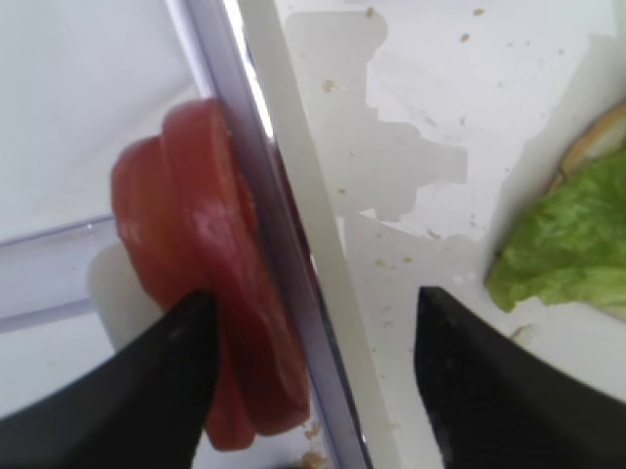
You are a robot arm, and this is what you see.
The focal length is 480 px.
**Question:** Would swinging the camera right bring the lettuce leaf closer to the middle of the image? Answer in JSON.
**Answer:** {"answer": "yes"}

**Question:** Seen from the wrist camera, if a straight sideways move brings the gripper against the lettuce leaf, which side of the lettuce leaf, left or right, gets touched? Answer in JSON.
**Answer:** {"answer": "left"}

